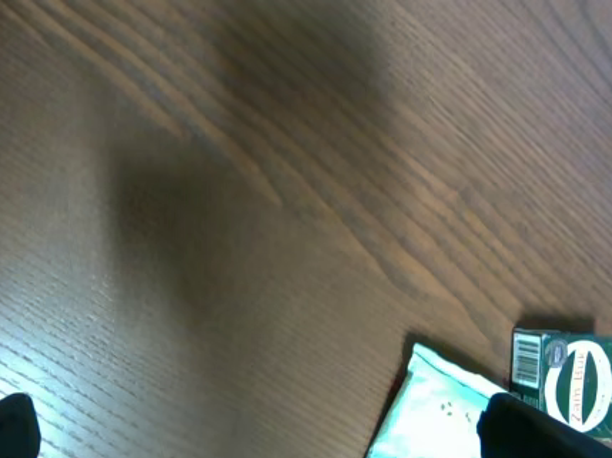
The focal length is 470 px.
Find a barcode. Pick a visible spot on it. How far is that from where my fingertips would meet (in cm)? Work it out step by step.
Where the fingertips would meet: at (250, 421), depth: about 9.5 cm
Barcode: at (525, 365), depth: about 27.9 cm
Forward = object depth - fingertip depth = 27.9 - 9.5 = 18.4 cm
Right of the fingertips: about 16.5 cm
Down from the fingertips: about 3.2 cm
Straight-line distance = sqrt(forward^2 + right^2 + down^2) = sqrt(18.4^2 + 16.5^2 + 3.2^2) = 24.9 cm
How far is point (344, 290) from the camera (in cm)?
25.8
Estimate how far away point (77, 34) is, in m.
0.22
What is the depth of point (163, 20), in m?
0.23
